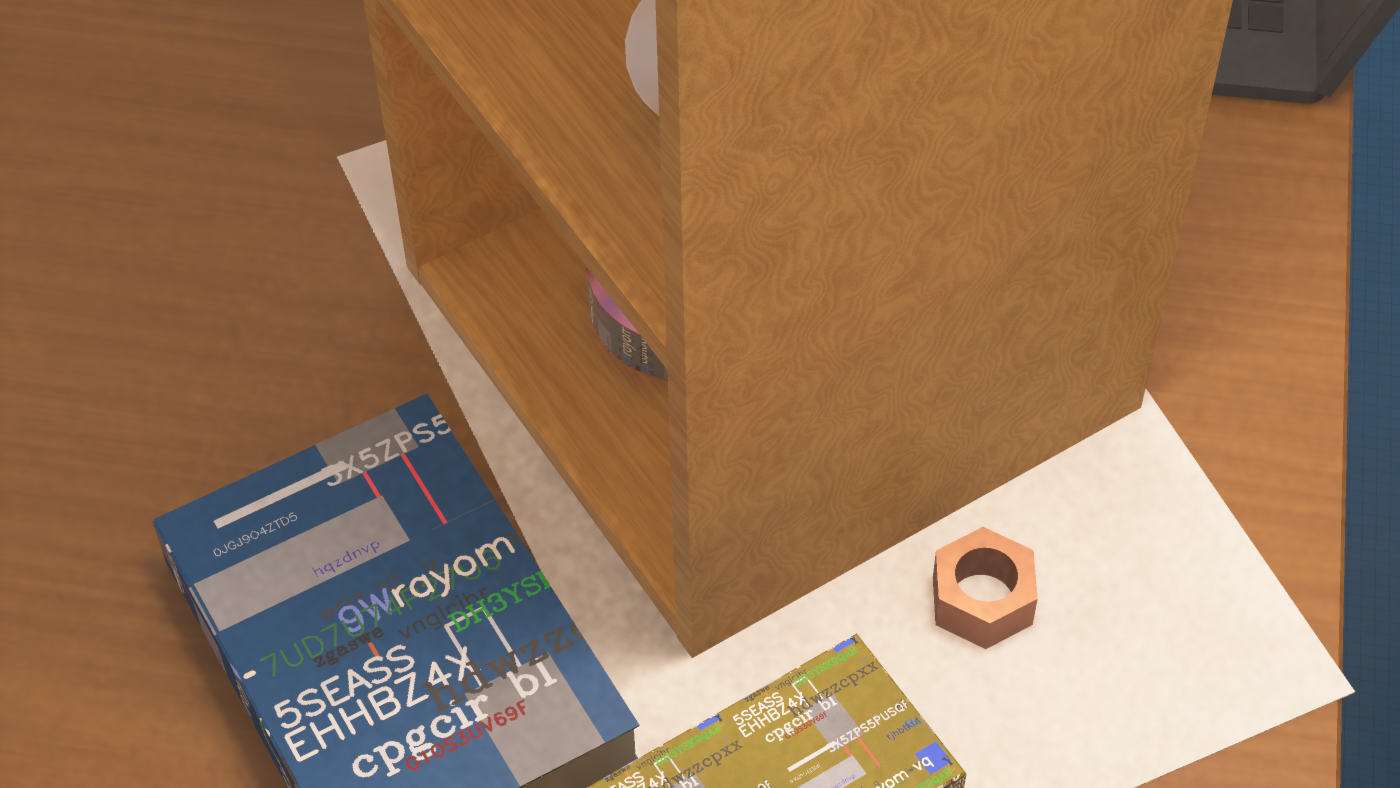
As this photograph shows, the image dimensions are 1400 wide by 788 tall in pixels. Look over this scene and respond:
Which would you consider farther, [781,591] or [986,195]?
[781,591]

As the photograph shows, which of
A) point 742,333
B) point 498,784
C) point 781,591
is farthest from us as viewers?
point 781,591

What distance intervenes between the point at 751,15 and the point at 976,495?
0.360 m

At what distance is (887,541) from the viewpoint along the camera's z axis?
1.033 m

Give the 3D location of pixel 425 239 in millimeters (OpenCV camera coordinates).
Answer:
(-117, -66, 1099)

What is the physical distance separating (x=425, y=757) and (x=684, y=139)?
29.8 centimetres

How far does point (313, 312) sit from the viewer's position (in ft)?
3.650

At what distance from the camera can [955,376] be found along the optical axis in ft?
3.165

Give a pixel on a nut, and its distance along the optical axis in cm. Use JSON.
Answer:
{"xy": [994, 563], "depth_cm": 102.2}

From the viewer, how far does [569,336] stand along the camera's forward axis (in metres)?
1.088

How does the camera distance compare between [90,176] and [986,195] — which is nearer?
[986,195]

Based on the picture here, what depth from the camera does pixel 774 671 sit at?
3.300 feet

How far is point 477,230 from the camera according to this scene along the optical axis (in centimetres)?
111.5

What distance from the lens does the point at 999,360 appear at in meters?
0.975

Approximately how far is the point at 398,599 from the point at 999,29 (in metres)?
0.336

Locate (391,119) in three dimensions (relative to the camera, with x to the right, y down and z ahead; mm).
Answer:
(-124, -111, 1035)

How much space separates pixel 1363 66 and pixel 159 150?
1519 mm

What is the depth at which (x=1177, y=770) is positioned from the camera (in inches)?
38.59
